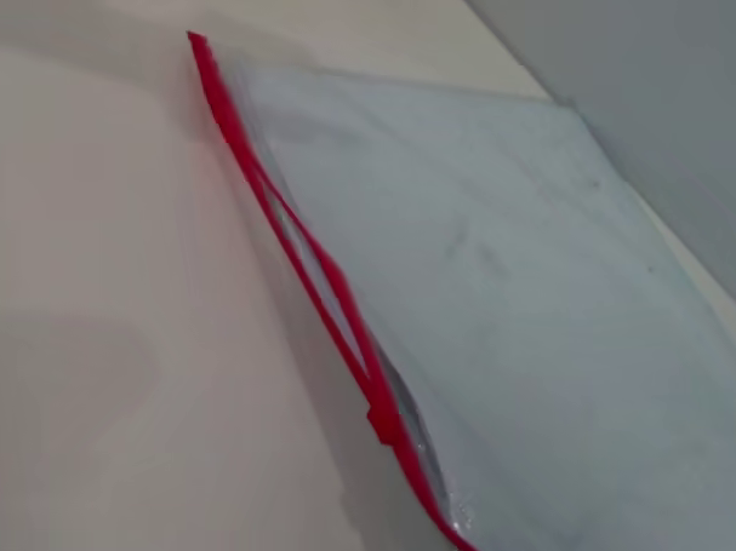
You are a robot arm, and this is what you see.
Can you tell if the zipper seen at (297, 247) is closer to the camera than pixel (260, 511)? Reply YES or NO. -> NO
